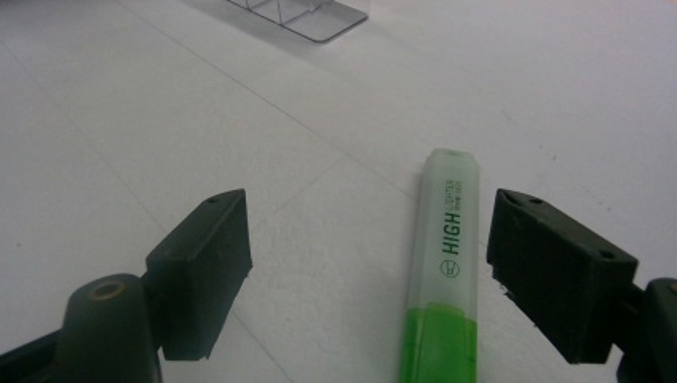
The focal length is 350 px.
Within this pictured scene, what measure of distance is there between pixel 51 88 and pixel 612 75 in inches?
14.63

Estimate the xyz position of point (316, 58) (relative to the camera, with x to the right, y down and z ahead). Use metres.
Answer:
(-0.015, -0.093, 0.243)

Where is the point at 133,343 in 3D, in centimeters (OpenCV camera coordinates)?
(-3.1, 2.3, 5.2)

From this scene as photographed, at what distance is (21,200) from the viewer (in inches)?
6.85

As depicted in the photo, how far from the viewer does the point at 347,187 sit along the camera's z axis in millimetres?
174

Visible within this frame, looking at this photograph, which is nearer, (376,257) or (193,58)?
(376,257)

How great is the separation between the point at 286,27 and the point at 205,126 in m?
0.118

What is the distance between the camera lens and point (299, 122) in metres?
0.204

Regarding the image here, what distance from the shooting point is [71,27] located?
0.280m

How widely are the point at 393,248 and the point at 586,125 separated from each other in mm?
143

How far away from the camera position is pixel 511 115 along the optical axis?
20.5cm

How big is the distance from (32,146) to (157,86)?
77 mm

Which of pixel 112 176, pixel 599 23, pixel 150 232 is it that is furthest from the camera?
pixel 599 23

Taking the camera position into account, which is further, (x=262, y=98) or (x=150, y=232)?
(x=262, y=98)

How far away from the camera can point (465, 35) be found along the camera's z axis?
25.8cm

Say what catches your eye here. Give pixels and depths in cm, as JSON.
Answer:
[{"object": "green highlighter", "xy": [443, 272], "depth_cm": 13.1}]

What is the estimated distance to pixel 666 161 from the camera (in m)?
0.183

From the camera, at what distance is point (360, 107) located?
211 mm
